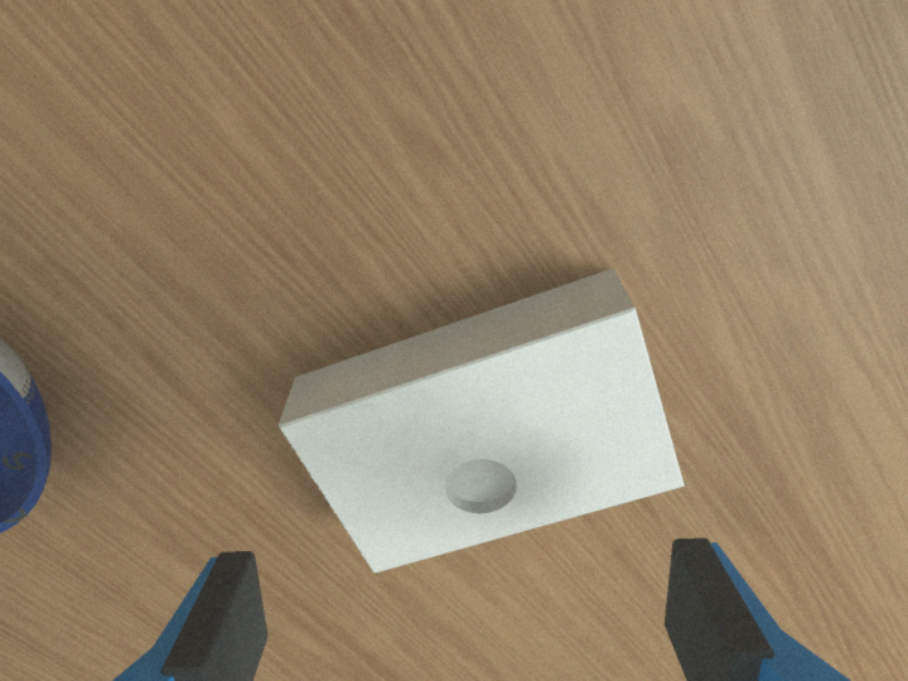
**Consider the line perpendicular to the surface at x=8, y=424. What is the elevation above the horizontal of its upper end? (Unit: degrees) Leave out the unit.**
90

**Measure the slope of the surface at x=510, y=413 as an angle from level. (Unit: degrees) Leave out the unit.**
0

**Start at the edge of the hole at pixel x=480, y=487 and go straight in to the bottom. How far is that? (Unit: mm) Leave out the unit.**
4

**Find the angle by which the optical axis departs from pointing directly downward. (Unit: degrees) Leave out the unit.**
30

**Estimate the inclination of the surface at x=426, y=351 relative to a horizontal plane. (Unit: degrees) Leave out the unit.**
90

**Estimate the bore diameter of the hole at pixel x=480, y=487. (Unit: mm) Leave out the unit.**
17

